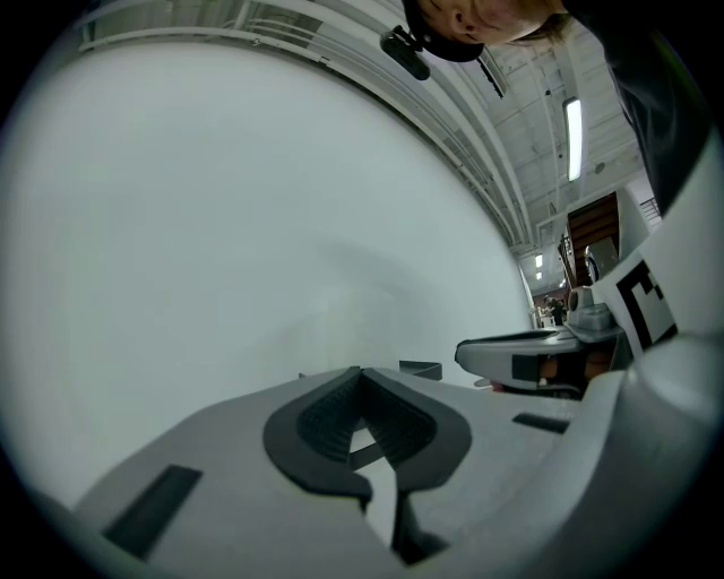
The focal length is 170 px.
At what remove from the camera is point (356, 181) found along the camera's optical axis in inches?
14.50

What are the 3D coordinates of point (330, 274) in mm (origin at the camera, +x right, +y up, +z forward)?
(-49, 24, 268)

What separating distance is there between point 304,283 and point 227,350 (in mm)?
133

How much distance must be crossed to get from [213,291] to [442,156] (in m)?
1.635

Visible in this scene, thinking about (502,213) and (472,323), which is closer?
(472,323)

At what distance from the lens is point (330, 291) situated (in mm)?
261

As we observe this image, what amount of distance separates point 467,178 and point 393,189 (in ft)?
4.748

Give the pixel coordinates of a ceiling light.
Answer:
[574, 137]

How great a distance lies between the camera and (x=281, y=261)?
22.8cm

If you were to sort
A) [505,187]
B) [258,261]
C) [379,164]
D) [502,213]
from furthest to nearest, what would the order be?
[502,213], [505,187], [379,164], [258,261]

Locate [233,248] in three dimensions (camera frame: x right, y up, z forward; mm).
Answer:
(-170, 55, 193)

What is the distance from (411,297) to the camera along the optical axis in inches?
14.46

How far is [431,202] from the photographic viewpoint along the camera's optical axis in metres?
0.597

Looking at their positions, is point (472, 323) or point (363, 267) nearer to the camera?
point (363, 267)

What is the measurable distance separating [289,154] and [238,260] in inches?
9.90

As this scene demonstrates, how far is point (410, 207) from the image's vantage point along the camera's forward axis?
476mm

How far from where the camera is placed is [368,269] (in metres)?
0.315

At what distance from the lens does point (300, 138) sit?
305 millimetres
